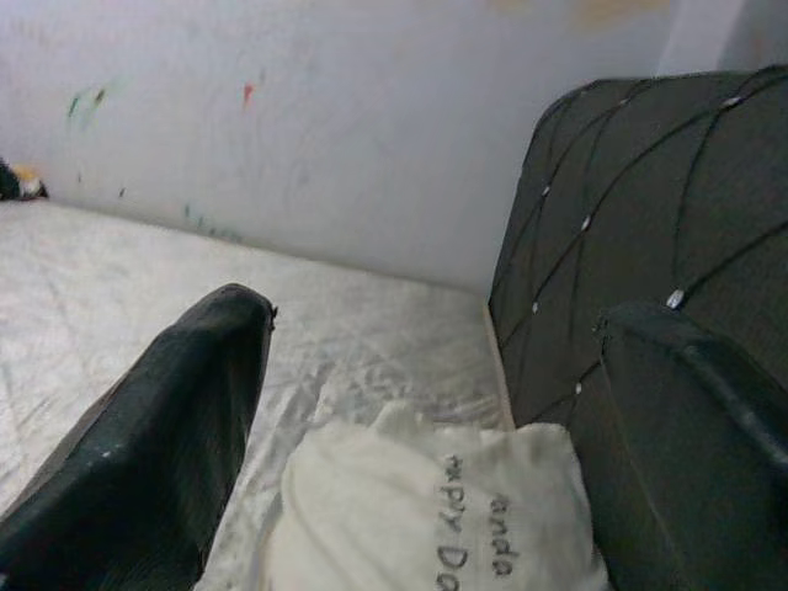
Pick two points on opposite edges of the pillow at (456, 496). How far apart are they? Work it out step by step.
Physical size ≈ 30.1 cm
Endpoints: (282, 496), (586, 496)
Size in the image = 586 - 282 = 304 px
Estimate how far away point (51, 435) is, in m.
0.62
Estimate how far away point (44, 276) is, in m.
0.97
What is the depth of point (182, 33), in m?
1.18
